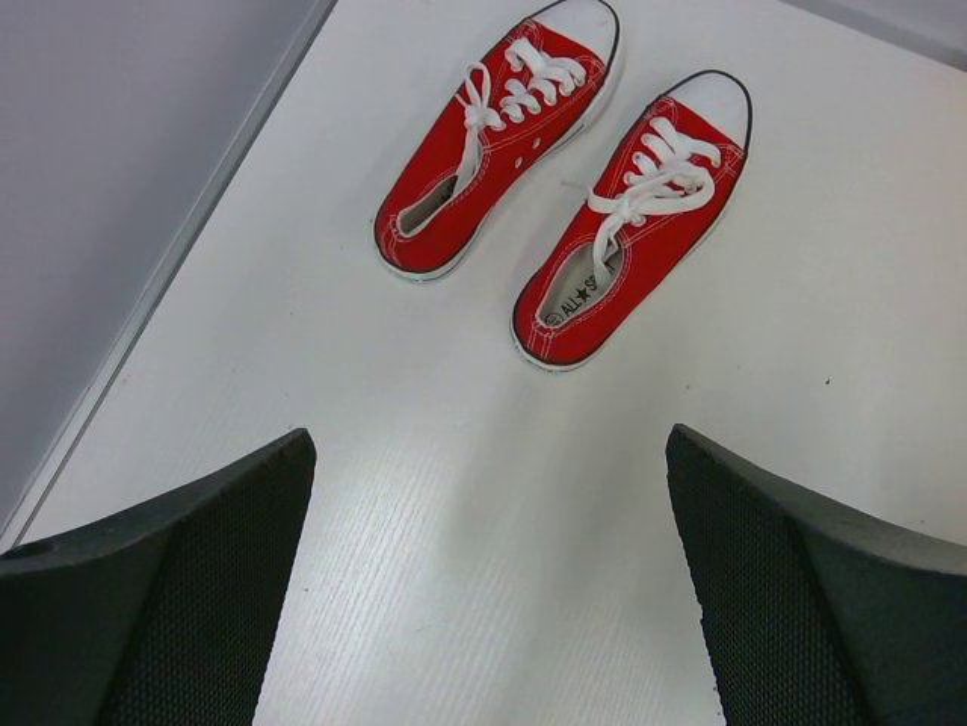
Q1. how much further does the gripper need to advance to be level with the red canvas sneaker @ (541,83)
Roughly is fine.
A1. About 12 in, forward only.

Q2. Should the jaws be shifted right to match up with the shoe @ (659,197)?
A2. yes

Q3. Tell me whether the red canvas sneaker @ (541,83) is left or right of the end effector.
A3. Hmm, right.

